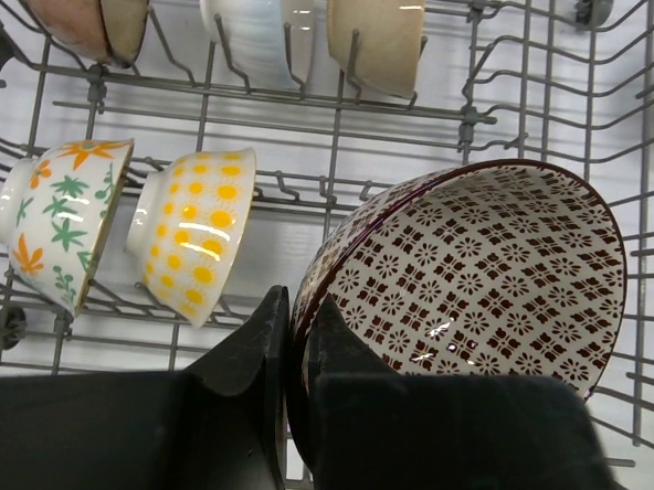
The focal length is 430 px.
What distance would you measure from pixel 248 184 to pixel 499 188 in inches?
5.82

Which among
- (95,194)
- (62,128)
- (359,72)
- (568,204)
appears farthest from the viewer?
(62,128)

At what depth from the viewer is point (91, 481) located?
1.13 inches

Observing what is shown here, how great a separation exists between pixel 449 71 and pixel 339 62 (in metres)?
0.127

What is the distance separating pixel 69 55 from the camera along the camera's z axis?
1.178ft

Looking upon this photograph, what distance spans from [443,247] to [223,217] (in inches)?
4.82

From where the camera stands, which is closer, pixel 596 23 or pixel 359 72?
pixel 359 72

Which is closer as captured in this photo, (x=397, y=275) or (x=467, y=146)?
(x=397, y=275)

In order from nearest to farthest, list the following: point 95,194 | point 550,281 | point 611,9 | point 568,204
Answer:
point 568,204 < point 550,281 < point 95,194 < point 611,9

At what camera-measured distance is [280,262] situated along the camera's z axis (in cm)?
36.9

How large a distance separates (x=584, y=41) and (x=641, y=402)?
0.321 meters

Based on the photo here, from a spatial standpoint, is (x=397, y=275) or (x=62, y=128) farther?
(x=62, y=128)

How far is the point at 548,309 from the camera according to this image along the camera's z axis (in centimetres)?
16.4

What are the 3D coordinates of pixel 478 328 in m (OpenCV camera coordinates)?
(0.062, 0.034, 0.177)

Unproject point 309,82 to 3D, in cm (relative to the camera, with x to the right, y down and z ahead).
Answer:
(-1.5, -14.0, 37.4)

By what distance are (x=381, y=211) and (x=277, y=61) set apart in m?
0.217

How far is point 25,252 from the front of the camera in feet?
0.760

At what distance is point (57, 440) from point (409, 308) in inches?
6.17

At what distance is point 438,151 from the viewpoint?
381 mm

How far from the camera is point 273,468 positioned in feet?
0.257

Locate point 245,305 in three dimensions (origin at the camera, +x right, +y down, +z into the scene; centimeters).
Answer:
(-6.9, 5.1, 36.5)

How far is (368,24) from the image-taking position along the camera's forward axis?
0.919 feet

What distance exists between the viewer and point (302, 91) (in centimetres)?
33.7
